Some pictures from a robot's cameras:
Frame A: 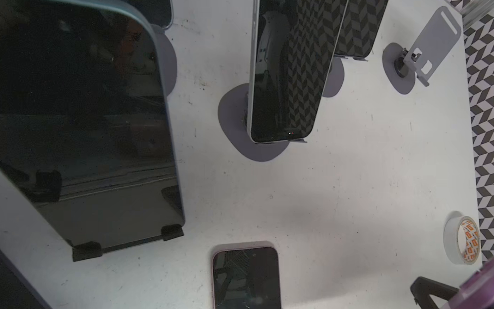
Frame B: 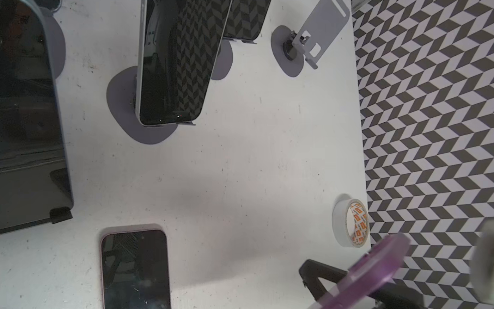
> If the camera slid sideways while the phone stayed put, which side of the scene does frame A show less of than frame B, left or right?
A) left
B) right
B)
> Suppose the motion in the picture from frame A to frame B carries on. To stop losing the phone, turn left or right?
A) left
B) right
A)
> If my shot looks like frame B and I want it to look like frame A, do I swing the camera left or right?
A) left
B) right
A)
